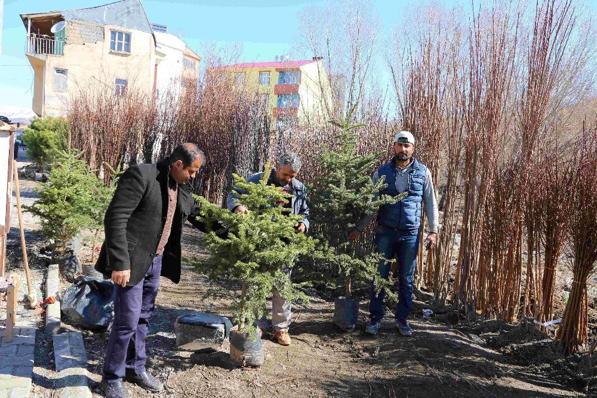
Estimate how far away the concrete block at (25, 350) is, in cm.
359.6
